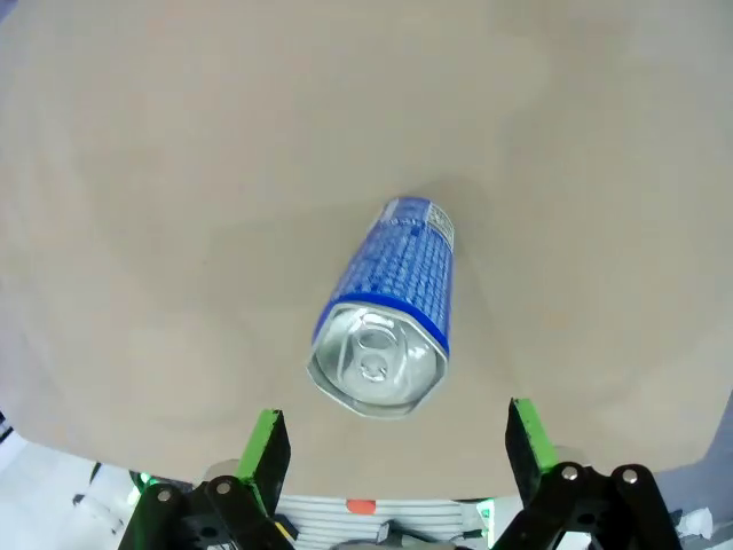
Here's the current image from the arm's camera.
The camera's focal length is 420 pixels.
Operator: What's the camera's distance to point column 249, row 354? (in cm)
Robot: Approx. 35.1 cm.
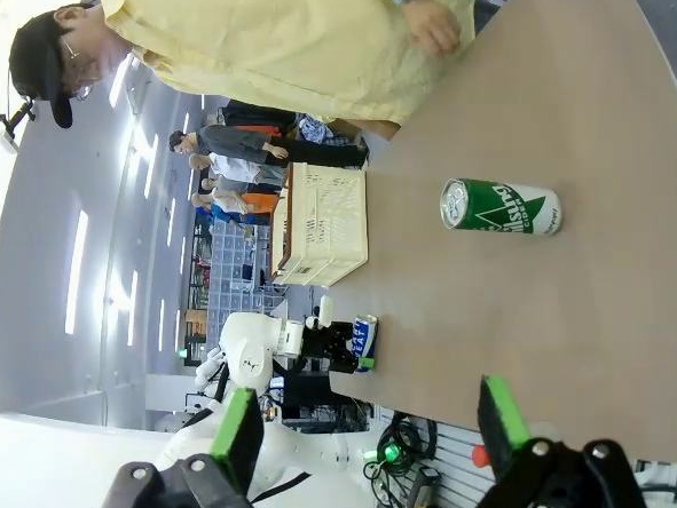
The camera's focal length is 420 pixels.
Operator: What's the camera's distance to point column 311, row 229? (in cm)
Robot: Approx. 102.2 cm.
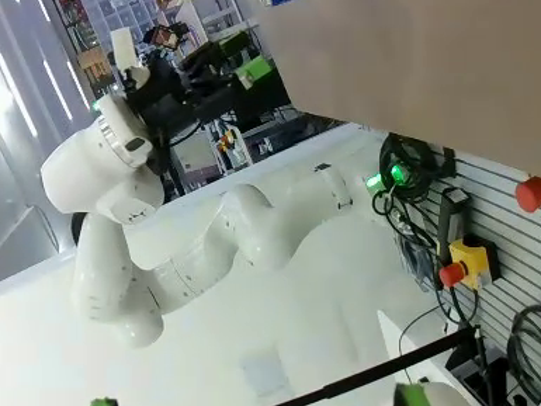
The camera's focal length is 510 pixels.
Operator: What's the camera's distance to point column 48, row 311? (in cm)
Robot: Approx. 130.1 cm.
